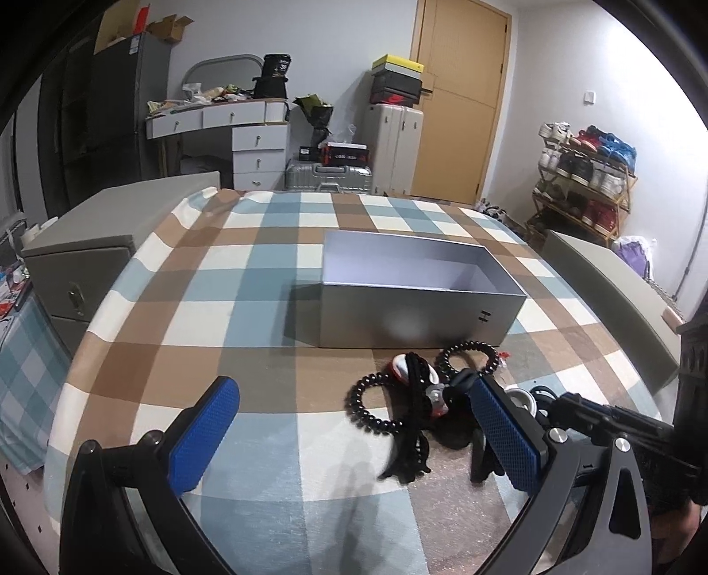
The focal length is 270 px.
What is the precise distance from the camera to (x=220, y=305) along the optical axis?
0.25 meters

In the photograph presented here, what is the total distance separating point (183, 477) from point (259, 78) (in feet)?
6.12

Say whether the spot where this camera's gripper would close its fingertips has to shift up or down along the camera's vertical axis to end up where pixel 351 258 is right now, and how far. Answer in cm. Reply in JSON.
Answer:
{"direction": "up", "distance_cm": 8.1}

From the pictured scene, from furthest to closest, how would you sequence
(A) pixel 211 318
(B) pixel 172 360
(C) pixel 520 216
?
1. (C) pixel 520 216
2. (A) pixel 211 318
3. (B) pixel 172 360

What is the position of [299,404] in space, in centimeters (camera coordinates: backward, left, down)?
(-18.2, 3.9, 7.2)

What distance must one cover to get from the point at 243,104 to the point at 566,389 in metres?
1.80

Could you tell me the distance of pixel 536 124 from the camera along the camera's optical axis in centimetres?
145.6

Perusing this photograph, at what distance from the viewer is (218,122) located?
1.21m

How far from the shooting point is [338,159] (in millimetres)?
1331

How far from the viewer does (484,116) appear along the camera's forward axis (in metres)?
1.80

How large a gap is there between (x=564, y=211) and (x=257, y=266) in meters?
1.67

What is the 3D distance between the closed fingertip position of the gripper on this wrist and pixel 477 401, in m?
0.06

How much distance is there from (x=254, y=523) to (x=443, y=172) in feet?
8.32

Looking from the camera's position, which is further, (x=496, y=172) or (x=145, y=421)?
(x=496, y=172)

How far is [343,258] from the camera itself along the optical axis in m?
0.28

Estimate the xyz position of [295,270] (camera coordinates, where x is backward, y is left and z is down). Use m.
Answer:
(-0.317, 0.070, -0.038)

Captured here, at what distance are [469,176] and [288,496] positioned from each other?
2.65m

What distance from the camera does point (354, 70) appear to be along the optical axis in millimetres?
1487

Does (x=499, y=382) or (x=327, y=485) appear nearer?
(x=327, y=485)

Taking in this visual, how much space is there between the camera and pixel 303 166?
1.33 metres

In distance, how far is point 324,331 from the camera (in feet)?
0.70

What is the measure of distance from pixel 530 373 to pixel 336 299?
203mm

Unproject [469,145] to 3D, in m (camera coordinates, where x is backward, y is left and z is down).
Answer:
(-1.977, -1.017, -1.398)

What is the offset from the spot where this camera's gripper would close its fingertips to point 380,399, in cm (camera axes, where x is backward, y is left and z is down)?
(-6.2, -1.9, 3.7)

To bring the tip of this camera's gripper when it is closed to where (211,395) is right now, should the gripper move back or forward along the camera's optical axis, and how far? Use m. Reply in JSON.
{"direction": "back", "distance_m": 0.046}

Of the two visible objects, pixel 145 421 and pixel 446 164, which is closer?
pixel 145 421

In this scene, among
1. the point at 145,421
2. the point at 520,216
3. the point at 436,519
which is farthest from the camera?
the point at 520,216
